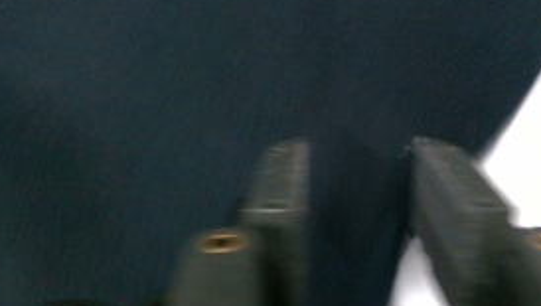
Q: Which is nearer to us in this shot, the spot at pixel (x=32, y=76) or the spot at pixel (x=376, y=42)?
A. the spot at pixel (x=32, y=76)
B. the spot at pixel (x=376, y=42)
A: B
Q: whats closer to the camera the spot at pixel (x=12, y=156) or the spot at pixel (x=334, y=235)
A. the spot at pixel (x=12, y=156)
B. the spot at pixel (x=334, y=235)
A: B
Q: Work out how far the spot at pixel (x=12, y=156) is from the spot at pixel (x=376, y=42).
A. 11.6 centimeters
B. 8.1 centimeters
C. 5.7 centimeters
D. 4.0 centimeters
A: A
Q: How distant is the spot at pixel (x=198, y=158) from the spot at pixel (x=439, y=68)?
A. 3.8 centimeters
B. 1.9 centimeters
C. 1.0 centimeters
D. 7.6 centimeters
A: D
